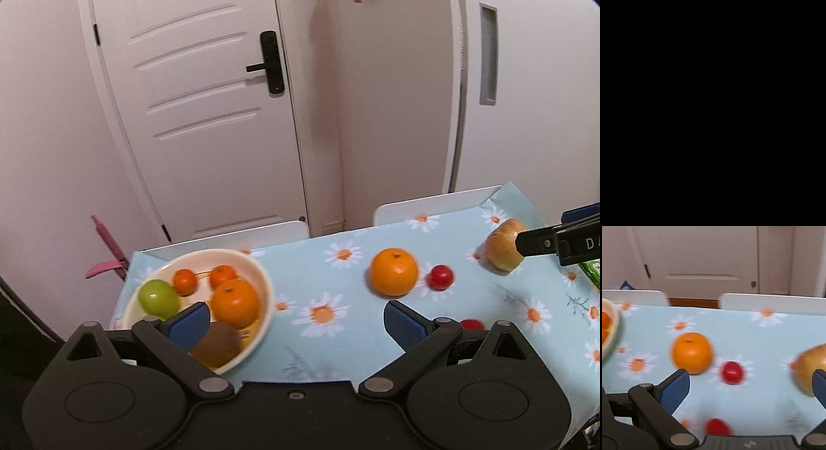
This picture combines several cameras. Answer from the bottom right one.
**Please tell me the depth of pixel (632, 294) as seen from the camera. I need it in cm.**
43.8 cm

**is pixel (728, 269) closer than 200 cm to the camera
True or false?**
True

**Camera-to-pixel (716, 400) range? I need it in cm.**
30.1 cm

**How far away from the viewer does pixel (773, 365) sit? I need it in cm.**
32.3 cm

